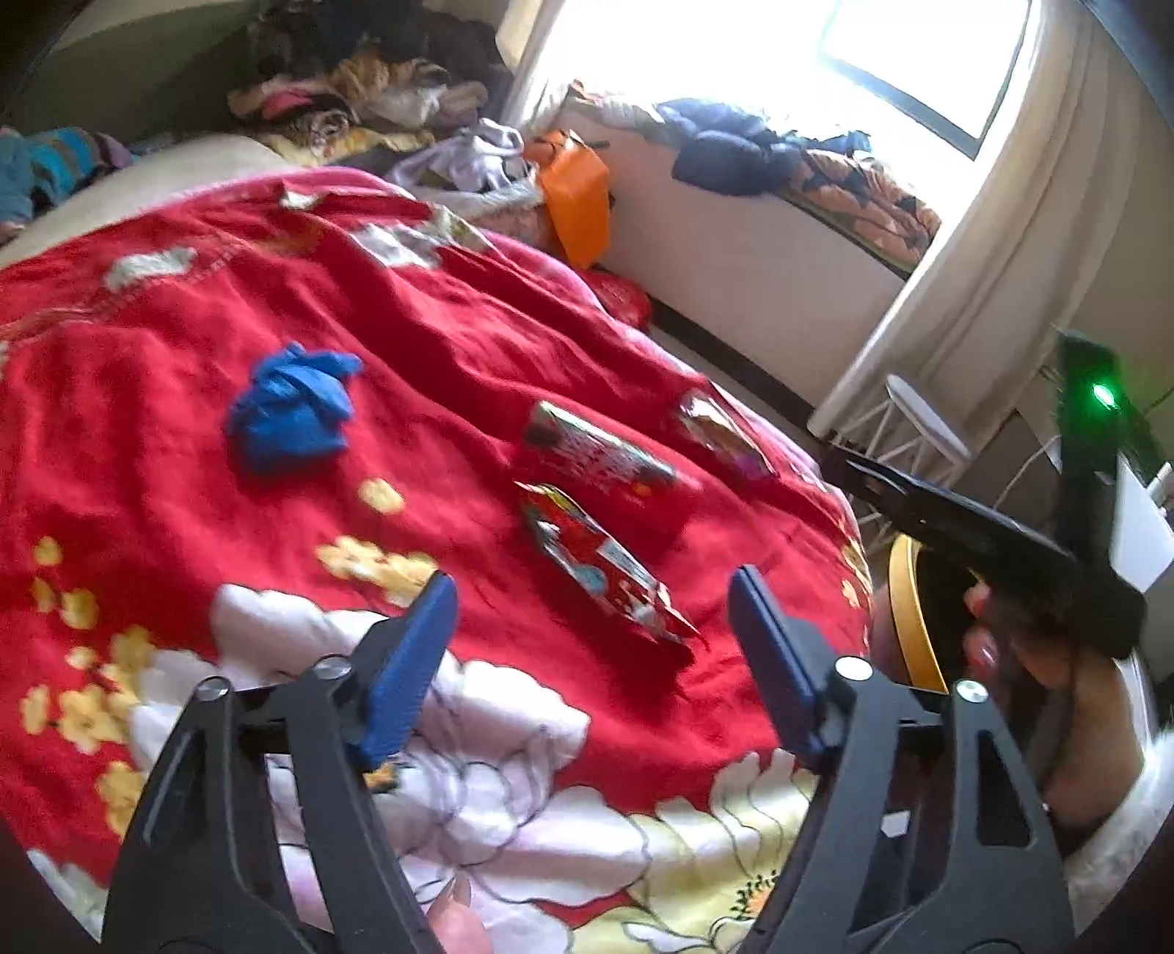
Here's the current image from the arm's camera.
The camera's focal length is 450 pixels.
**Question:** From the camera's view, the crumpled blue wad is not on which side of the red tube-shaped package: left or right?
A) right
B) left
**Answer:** A) right

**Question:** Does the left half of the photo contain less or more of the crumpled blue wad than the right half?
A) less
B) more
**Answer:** B) more

